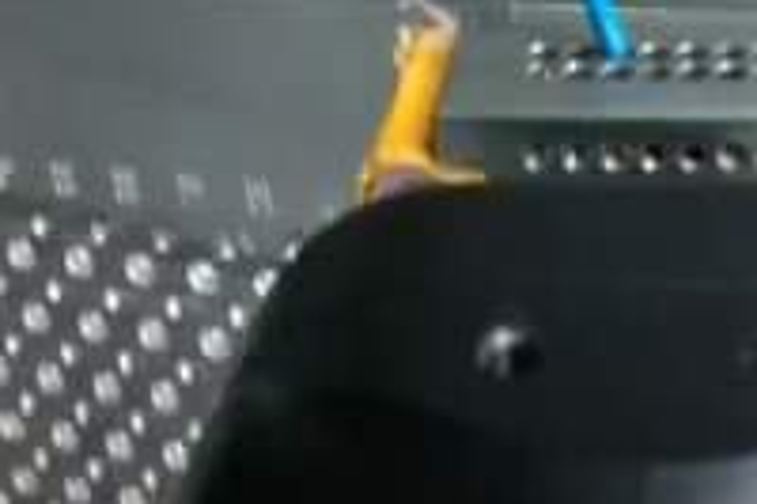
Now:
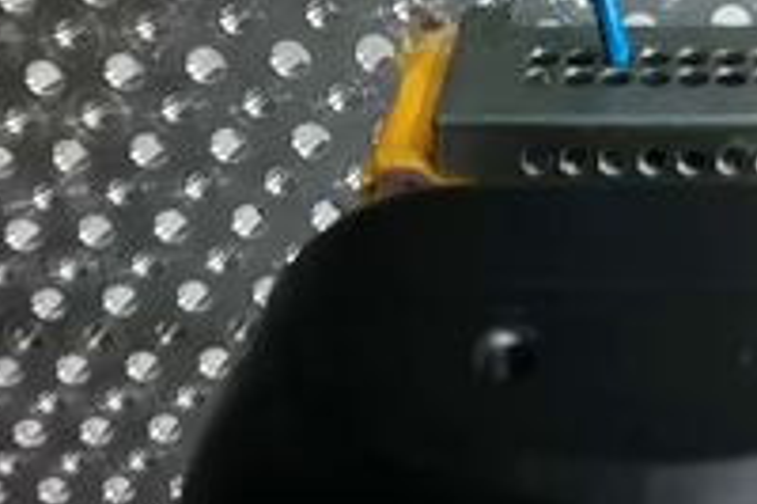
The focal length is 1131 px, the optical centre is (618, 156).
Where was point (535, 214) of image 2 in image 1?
on the gripper
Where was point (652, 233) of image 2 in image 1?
on the gripper
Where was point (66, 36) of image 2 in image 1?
out of view
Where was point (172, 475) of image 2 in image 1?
out of view
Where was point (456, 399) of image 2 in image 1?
on the gripper
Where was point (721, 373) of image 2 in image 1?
on the gripper
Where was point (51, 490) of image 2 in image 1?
out of view
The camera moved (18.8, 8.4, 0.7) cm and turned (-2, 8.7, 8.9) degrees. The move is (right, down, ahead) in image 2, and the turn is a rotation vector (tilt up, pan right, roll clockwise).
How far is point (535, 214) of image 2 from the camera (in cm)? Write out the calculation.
In image 1: it moves with the camera, so can't triangulate
Depth by eye ≈ 8.9 cm
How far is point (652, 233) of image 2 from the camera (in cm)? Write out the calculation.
In image 1: it moves with the camera, so can't triangulate
Depth by eye ≈ 8.7 cm
